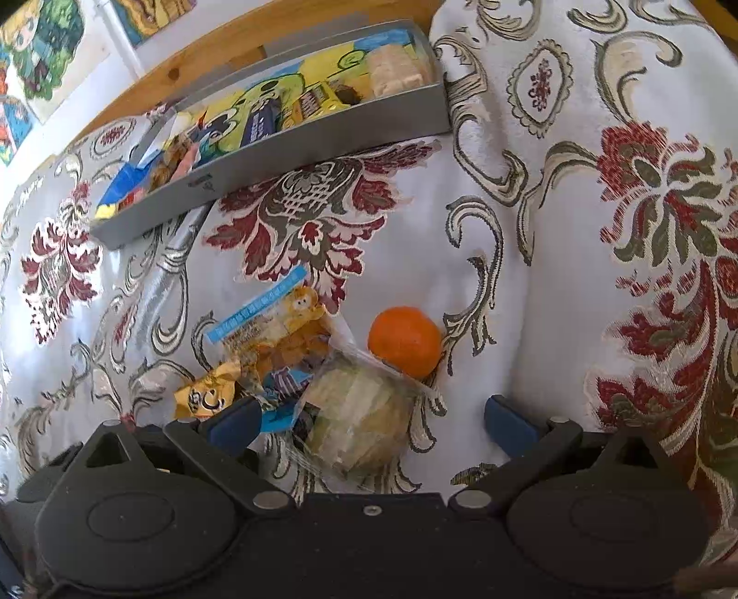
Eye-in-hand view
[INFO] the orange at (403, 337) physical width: 4 centimetres
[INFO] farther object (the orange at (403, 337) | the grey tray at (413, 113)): the grey tray
